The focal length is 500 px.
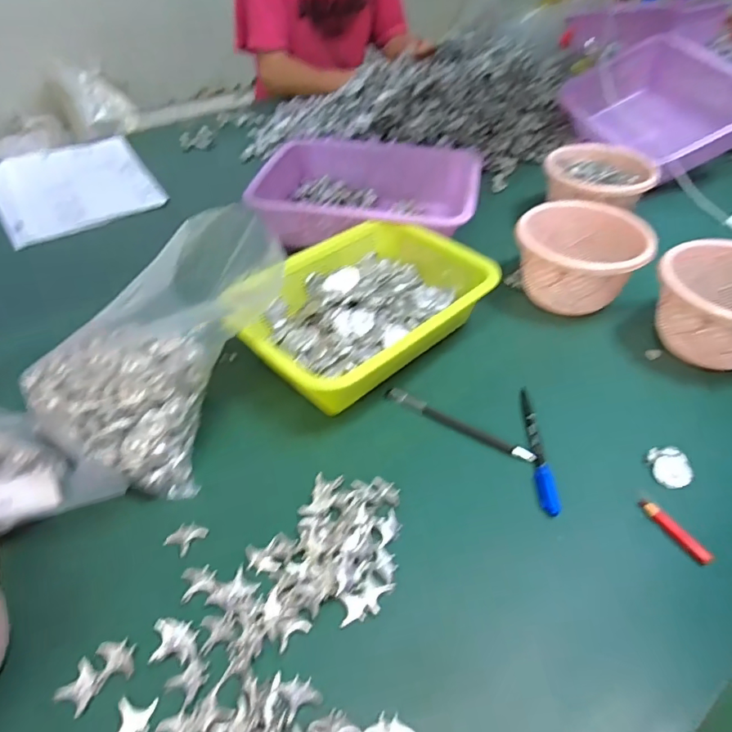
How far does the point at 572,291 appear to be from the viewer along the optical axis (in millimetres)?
575

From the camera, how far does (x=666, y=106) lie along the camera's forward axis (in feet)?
3.029

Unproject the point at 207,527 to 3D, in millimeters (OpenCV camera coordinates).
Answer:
(-131, 134, 409)

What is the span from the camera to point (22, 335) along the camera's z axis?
0.588 m

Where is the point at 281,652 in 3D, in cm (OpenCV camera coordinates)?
(-5.8, 19.8, 33.8)

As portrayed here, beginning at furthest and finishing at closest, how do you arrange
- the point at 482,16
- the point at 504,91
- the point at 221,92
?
the point at 221,92 → the point at 482,16 → the point at 504,91

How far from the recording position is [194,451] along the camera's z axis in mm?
459

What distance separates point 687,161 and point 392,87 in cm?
47.2

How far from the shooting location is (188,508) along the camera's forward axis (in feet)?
1.390

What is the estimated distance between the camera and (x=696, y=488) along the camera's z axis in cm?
41.7

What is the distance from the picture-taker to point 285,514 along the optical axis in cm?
42.3

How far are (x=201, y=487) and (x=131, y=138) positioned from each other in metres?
0.774

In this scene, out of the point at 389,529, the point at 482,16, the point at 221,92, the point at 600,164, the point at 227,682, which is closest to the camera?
the point at 227,682

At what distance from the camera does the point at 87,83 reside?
1332 millimetres

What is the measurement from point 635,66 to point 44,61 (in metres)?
1.680

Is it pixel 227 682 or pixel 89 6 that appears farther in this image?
pixel 89 6

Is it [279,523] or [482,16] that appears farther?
[482,16]

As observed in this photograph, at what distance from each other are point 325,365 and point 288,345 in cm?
5.1

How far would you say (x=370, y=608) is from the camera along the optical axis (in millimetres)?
356

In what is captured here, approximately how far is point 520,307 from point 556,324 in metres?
0.047

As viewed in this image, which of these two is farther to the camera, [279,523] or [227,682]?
[279,523]

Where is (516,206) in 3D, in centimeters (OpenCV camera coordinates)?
(23.7, -25.0, 78.3)

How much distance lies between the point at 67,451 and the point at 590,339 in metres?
0.536
